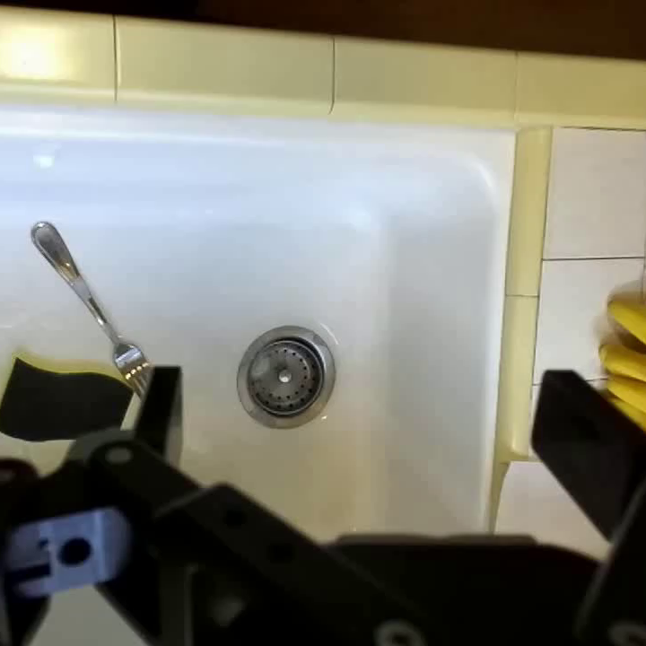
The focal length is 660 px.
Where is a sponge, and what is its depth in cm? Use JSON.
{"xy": [62, 401], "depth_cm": 64.2}
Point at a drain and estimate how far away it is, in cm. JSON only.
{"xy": [285, 375], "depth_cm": 71.0}
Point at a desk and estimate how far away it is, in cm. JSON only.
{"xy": [220, 75], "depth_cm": 45.0}
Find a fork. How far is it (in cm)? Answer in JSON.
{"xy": [82, 292], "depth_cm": 62.9}
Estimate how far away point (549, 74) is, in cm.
52.1
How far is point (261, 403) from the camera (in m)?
0.704
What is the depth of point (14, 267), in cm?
60.9
